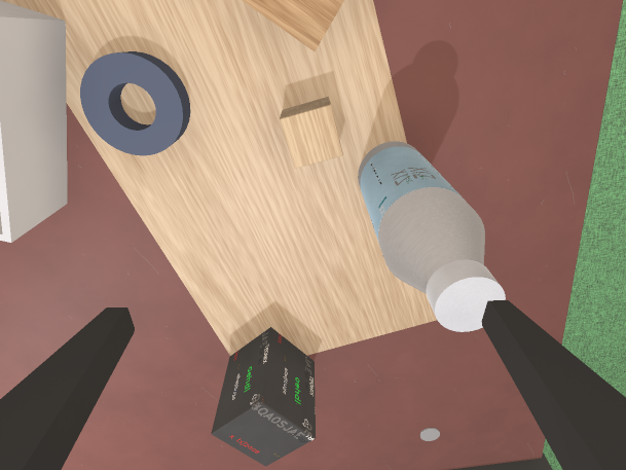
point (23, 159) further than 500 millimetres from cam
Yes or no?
no
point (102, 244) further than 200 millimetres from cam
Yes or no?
yes
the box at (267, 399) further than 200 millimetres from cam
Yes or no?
yes
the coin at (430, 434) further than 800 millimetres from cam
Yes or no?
no
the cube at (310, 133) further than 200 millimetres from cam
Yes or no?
yes
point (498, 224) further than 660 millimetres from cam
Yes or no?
no
